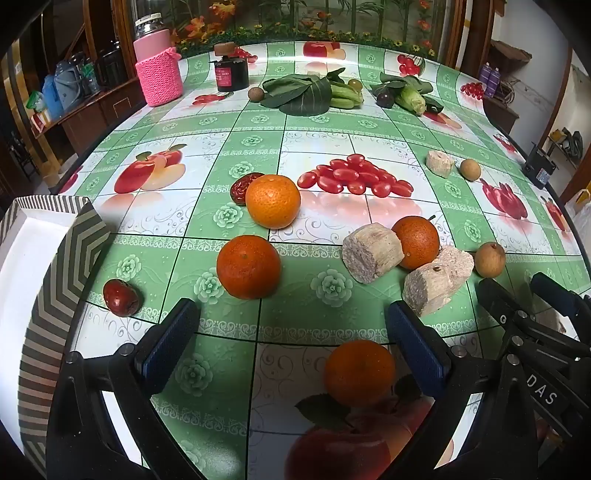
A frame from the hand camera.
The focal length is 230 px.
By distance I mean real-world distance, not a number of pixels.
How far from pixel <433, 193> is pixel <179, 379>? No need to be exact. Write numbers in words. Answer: twenty-three centimetres
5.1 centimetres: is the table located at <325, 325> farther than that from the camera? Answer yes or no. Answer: yes
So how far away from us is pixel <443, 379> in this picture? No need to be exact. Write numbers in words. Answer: five centimetres
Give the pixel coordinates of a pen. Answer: not found
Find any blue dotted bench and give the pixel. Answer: not in this picture
